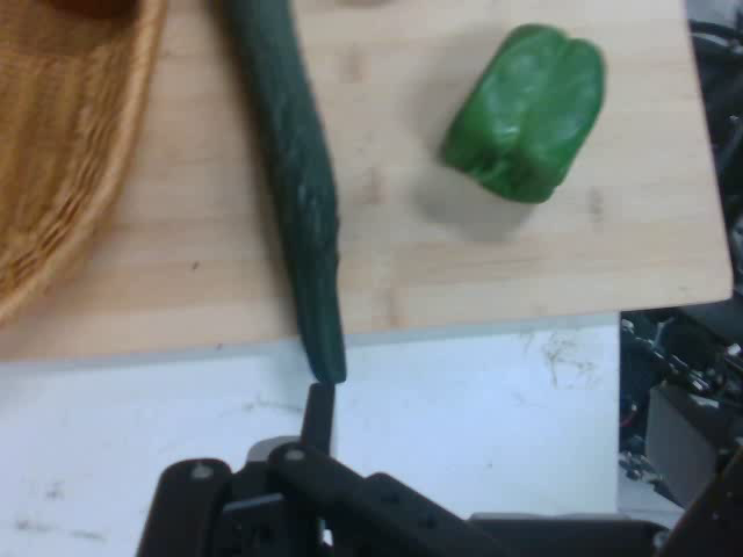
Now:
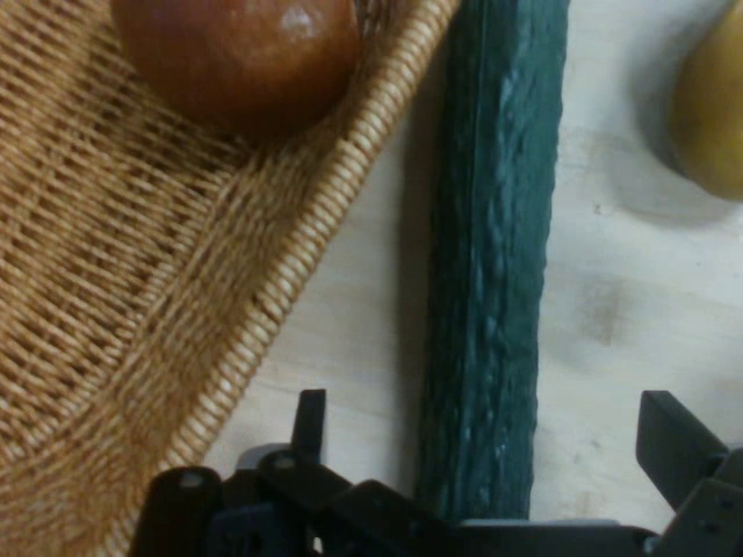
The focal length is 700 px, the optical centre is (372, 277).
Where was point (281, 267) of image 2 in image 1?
[138, 41]
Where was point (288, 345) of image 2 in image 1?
[175, 136]
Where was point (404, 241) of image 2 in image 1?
[224, 58]
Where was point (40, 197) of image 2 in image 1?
out of view
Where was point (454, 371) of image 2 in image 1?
[265, 104]
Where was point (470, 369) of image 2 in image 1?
[272, 98]
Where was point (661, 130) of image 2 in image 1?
out of view
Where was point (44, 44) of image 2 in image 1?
out of view
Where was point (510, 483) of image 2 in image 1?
[311, 150]
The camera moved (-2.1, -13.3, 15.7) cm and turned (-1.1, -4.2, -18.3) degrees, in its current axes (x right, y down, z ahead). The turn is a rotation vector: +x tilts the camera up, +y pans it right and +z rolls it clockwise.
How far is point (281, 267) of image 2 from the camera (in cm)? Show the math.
Match in image 1: (138, 41)
Lens distortion: small
With the camera's turn undone = (138, 41) rotated by (1.1, 4.2, 18.3) degrees = (278, -23)
Shift in y = -23 − 267 = -290 px
Pixels from centre = -23 − 277 = -300 px
Depth = (focal length × move down − pixels from centre × move ahead) / shift = (700 × (-13.3) − (-300) × 15.7) / (-290) = (-9310 − (-4710)) / (-290) = -4600 / (-290) = 15.9 cm
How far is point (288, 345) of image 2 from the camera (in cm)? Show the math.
Match in image 1: (175, 136)
Lens distortion: small
With the camera's turn undone = (175, 136) rotated by (1.1, 4.2, 18.3) degrees = (283, 78)
Shift in y = 78 − 345 = -267 px
Pixels from centre = 78 − 277 = -199 px
Depth = (focal length × move down − pixels from centre × move ahead) / shift = (700 × (-13.3) − (-199) × 15.7) / (-267) = (-9310 − (-3124.3)) / (-267) = -6185.7 / (-267) = 23.2 cm
